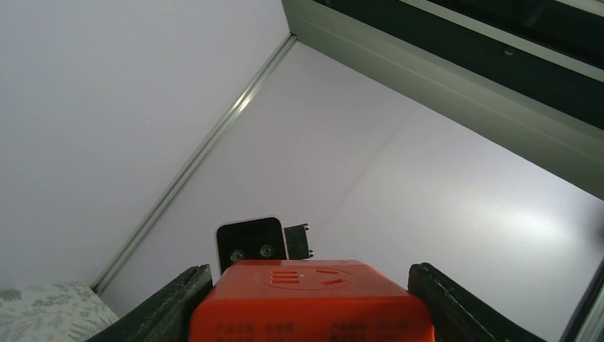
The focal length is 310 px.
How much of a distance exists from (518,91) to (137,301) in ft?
8.67

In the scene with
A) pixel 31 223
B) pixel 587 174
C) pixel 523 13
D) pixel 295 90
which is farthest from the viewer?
pixel 587 174

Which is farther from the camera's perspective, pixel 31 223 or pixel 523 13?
pixel 523 13

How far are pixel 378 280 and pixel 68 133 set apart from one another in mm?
663

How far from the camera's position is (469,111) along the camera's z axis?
2.58m

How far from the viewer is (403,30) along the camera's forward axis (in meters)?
2.50

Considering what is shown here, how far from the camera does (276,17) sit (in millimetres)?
870

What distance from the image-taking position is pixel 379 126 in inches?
34.64

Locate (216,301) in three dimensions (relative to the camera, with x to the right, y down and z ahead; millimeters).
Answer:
(-21, 32, 75)

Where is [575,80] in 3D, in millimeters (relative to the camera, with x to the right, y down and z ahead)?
(1759, -577, 1973)

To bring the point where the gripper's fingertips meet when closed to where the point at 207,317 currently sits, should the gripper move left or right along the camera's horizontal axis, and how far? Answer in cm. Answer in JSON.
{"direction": "left", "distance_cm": 2.5}

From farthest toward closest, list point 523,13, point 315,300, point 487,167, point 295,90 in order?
point 523,13 → point 295,90 → point 487,167 → point 315,300

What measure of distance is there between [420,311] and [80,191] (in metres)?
0.77

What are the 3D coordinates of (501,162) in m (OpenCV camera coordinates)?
(0.519, -0.021, 0.799)

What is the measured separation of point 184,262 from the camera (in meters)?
0.85

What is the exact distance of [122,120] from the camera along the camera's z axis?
64.2 centimetres

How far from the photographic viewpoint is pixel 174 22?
618mm

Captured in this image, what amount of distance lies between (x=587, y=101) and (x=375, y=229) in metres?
2.16

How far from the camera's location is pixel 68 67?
501mm

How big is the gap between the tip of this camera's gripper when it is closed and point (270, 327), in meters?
0.02

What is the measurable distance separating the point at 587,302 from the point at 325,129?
73.7 centimetres

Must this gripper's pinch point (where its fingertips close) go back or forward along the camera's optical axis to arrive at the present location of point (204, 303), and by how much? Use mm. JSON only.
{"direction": "back", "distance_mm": 20}

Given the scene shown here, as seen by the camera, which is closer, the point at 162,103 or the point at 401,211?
the point at 162,103

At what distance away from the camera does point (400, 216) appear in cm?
80.2

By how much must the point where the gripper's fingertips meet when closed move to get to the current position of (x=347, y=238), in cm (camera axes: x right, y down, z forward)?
(11.3, 14.4, 71.2)

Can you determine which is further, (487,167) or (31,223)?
(487,167)

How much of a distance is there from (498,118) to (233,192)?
2405 mm
